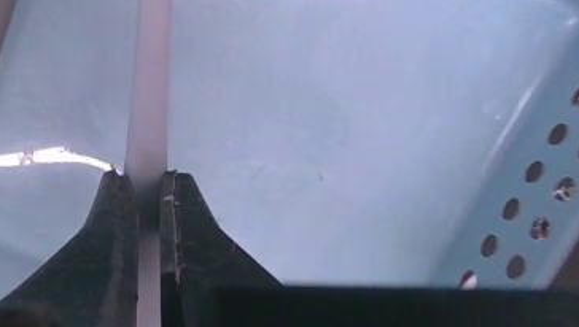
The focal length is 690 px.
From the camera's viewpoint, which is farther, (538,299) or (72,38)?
(72,38)

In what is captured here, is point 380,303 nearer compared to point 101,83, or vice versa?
point 380,303

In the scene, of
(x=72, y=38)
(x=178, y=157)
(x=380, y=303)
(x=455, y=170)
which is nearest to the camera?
(x=380, y=303)

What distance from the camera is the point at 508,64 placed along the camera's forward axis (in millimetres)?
259

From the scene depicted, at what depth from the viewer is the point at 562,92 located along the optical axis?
10.04 inches

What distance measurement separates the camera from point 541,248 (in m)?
0.237

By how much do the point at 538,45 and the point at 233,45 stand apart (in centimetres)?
10.9

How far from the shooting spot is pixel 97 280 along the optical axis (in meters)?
0.084

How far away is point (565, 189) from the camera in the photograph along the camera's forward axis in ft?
0.783

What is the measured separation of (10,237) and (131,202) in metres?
0.141

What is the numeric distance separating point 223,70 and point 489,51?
0.309 ft

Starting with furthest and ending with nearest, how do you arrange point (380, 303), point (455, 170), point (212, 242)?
point (455, 170)
point (212, 242)
point (380, 303)

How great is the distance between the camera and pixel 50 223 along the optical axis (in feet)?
0.785

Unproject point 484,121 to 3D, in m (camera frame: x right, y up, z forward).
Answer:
(0.068, 0.016, 0.264)

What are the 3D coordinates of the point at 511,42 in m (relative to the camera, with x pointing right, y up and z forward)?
(0.076, 0.043, 0.256)

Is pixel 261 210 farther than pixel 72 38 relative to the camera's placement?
Yes

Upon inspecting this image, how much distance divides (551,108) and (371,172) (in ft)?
0.211

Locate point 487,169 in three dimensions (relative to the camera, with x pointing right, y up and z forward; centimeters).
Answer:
(7.0, -0.1, 26.9)

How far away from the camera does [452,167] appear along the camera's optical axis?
0.875 ft

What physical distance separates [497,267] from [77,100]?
0.499ft

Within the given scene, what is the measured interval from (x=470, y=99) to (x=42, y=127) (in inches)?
5.97

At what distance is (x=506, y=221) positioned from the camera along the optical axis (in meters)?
0.254

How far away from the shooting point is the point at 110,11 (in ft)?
0.726
